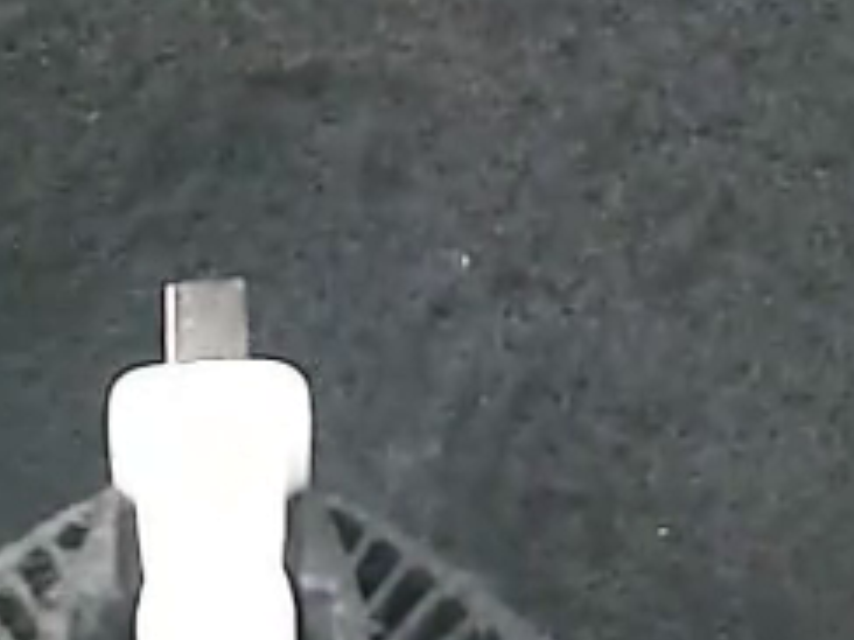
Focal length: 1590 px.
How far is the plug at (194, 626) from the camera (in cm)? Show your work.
True size ≈ 1.2 cm
Edge pixels: (134, 626), (299, 626)
Size in the image = 299 - 134 = 165 px
Distance from the camera = focal length * true size / size in the image = 1590 * 1.2 / 165 = 11.6 cm
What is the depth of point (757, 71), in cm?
19.6
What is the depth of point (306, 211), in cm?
19.1
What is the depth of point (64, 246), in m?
0.19
